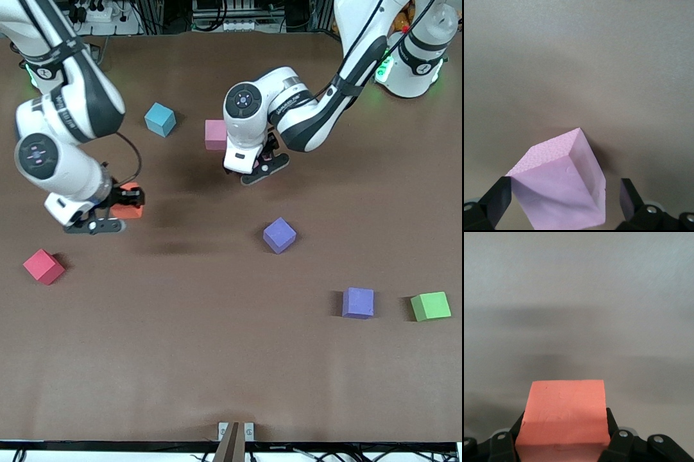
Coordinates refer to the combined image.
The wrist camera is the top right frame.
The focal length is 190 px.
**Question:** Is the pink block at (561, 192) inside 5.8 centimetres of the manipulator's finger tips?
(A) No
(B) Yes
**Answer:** (B)

